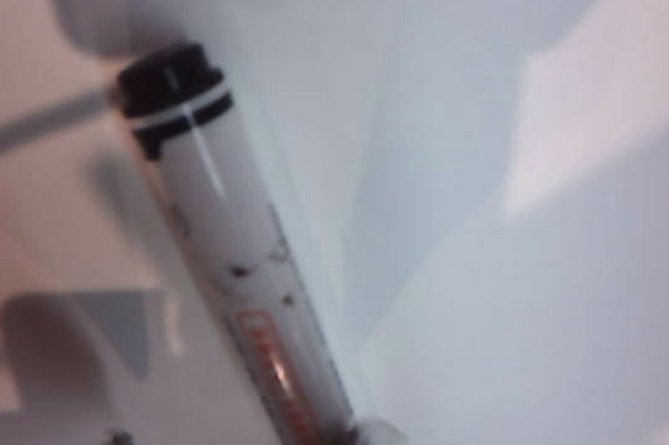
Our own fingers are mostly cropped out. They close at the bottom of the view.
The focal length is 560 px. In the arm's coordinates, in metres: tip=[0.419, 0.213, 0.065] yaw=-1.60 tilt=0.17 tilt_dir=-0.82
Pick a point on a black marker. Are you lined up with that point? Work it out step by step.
Black marker: at (225, 255)
Going straight down, the gripper lands at: (240, 358)
Offset right in the picture: about -0.002 m
Offset up in the picture: about 0.029 m
Picture right, in the arm's axes = (cos(yaw), sin(yaw)) = (cos(-1.60), sin(-1.60)) = (-0.029, -1.000)
Picture up, in the arm's axes = (-sin(yaw), cos(yaw)) = (1.000, -0.029)
Move = offset right * picture right + offset up * picture up = -0.002 * (-0.029, -1.000) + 0.029 * (1.000, -0.029) = (0.029, 0.001) m
Target = tip + move = (0.419, 0.213) + (0.029, 0.001) = (0.448, 0.214) m
Distance to move = sqrt(0.029^2 + 0.001^2) = 0.029 m
Lined up (within 0.02 m)? 0.029 >= 0.02, so no
